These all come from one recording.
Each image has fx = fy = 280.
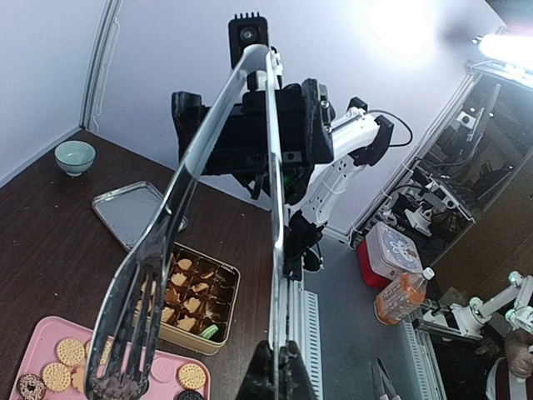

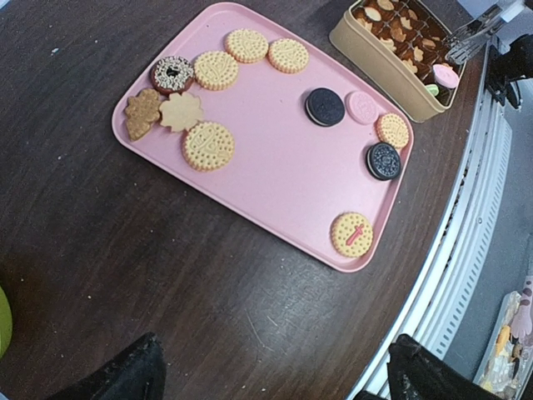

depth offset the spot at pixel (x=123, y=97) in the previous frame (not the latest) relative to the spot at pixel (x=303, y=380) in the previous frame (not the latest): 692 mm.
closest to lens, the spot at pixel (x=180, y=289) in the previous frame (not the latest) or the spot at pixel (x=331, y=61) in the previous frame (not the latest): The spot at pixel (x=180, y=289) in the previous frame (not the latest).
